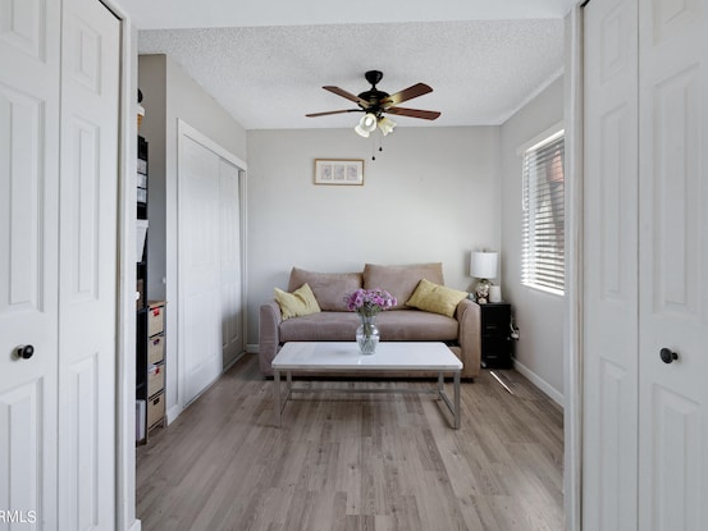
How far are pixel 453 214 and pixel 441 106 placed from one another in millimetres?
1227

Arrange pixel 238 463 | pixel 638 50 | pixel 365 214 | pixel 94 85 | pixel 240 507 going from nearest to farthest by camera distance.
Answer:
pixel 638 50
pixel 94 85
pixel 240 507
pixel 238 463
pixel 365 214

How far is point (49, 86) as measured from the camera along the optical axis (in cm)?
117

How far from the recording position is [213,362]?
3.60 meters

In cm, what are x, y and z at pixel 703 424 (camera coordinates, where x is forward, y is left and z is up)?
(93, -85, -39)

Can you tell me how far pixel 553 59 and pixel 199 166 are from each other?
9.63ft

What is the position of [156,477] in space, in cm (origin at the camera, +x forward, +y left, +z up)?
(209, 107, -116)

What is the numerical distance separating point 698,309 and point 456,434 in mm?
1943

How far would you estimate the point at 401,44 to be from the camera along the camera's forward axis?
2.63 metres

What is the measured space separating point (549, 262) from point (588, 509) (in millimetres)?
2331

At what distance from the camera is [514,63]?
2916 millimetres

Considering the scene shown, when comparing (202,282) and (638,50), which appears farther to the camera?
(202,282)

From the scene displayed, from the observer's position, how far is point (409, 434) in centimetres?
258

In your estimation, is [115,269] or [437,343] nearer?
[115,269]

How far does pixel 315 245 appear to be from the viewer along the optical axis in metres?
4.59

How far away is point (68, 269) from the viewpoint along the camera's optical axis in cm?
126

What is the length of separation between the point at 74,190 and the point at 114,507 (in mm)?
1235

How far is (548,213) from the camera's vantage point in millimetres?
3381

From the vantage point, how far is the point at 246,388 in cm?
345

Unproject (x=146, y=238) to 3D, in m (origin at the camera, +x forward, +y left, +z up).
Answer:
(2.67, 1.44, 0.19)

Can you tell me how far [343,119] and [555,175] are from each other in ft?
7.19

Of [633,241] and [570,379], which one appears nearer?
[633,241]

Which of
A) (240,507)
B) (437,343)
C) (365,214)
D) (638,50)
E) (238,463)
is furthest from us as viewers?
(365,214)
